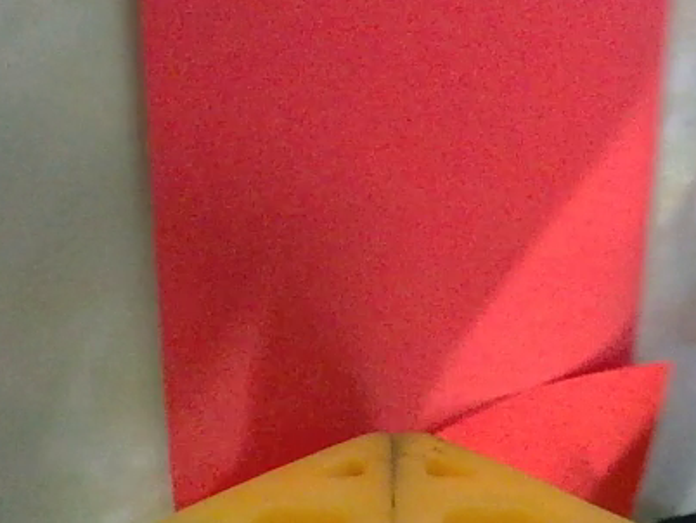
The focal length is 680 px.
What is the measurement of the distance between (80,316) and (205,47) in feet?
0.102

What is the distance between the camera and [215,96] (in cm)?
7.5

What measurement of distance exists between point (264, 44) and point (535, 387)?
0.260ft

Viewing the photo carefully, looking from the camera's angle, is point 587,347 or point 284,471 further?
point 587,347

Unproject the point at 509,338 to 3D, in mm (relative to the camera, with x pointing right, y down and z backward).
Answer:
(28, 13, -116)

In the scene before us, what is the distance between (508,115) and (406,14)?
0.026 meters

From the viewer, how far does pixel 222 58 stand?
0.075 m

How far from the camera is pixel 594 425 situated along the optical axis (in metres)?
0.135

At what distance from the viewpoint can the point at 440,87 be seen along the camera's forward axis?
3.76 inches

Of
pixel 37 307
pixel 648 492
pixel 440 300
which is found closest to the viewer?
pixel 37 307

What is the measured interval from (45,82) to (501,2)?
0.066m

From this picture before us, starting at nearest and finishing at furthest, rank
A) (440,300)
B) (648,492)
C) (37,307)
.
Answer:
(37,307) → (440,300) → (648,492)

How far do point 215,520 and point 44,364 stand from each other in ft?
0.076

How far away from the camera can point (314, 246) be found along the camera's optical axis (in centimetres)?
8.8

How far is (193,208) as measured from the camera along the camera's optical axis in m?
0.076

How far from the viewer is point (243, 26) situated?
0.076 metres

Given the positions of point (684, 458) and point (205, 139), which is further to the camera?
point (684, 458)

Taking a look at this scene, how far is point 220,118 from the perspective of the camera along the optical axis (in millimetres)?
76

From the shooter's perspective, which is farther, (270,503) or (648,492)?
(648,492)

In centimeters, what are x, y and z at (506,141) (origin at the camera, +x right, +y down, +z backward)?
(2.5, -1.9, -10.6)

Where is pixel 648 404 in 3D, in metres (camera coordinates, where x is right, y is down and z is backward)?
(0.066, 0.031, -0.147)

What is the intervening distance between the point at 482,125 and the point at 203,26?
0.047m

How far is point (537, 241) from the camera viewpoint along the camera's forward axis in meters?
0.116
